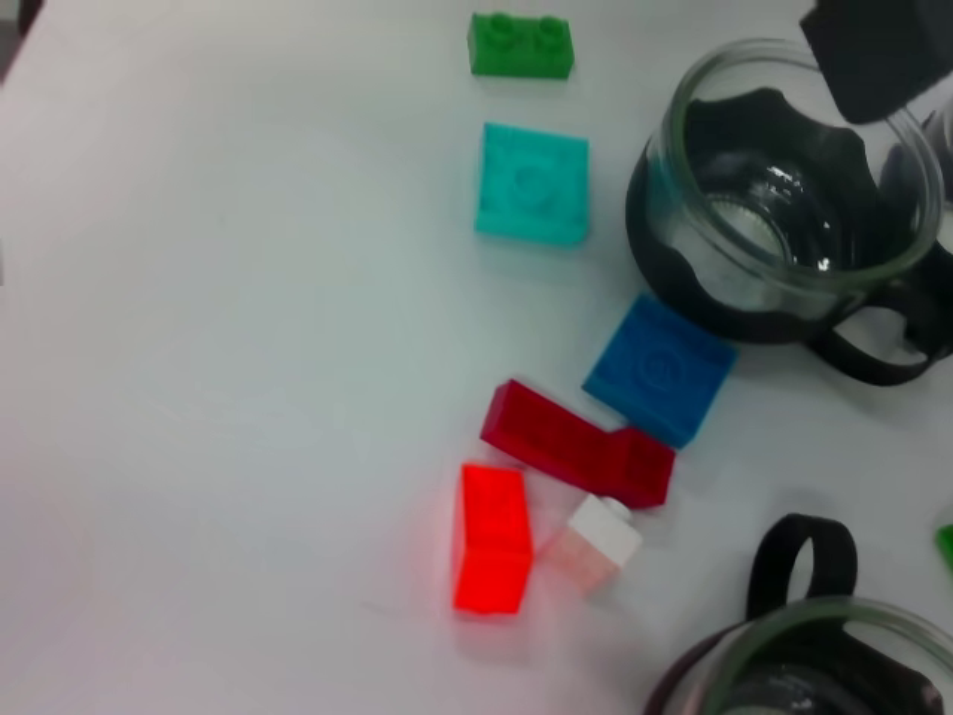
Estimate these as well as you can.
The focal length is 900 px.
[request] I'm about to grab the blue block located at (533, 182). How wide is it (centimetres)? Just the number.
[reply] 3.2
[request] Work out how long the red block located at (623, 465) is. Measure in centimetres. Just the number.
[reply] 5.0
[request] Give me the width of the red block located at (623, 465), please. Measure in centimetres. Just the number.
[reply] 1.7
